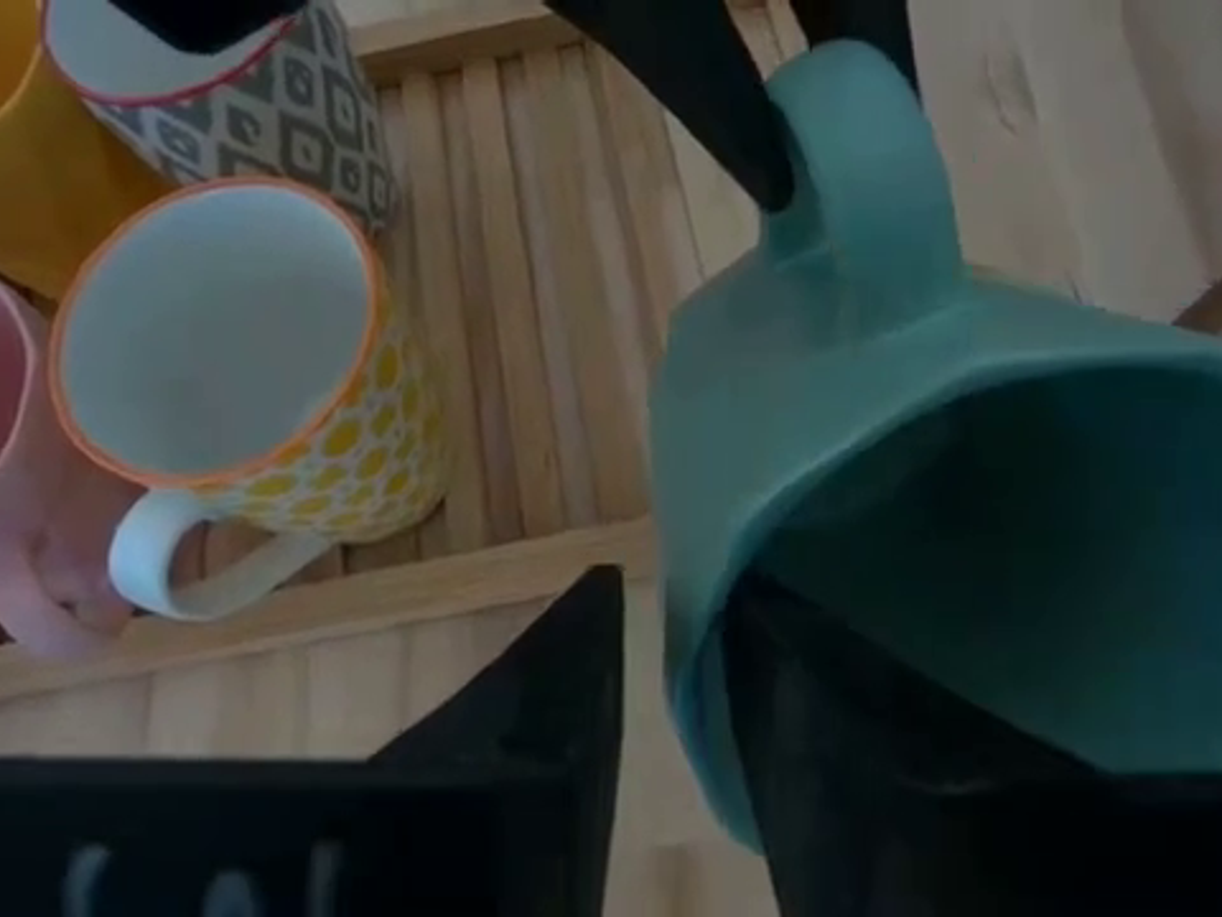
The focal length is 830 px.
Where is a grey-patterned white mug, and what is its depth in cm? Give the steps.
Pixel: (253, 110)
Opposite edges: (100, 117), (378, 117)
Size in the image = 378 - 100 = 278 px
Physical size: about 8.8 cm
Distance from the camera = focal length * physical size / size in the image = 830 * 8.8 / 278 = 26.3 cm
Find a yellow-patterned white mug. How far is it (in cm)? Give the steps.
Pixel: (245, 396)
Opposite edges: (145, 210), (312, 559)
Size in the image = sqrt((312 - 145)^2 + (559 - 210)^2) = 387 px
Physical size: about 10.9 cm
Distance from the camera = focal length * physical size / size in the image = 830 * 10.9 / 387 = 23.4 cm
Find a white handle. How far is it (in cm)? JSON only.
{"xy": [166, 510], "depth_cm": 19.6}
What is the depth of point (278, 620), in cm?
27.3
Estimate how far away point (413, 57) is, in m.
0.353
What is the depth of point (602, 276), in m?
0.320
